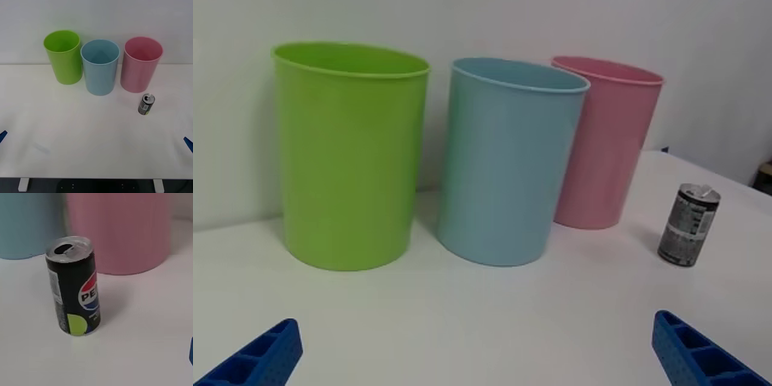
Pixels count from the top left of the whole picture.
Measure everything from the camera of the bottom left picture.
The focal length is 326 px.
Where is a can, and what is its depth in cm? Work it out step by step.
Pixel: (72, 285)
Edges: (66, 236), (84, 335)
Apparent size = sqrt((84 - 66)^2 + (335 - 236)^2) = 101 px
Actual size: about 11.4 cm
Distance from the camera = focal length * actual size / apparent size = 326 * 11.4 / 101 = 36.8 cm
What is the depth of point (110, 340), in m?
0.361
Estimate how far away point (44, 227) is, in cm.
52.9
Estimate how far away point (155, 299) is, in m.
0.410
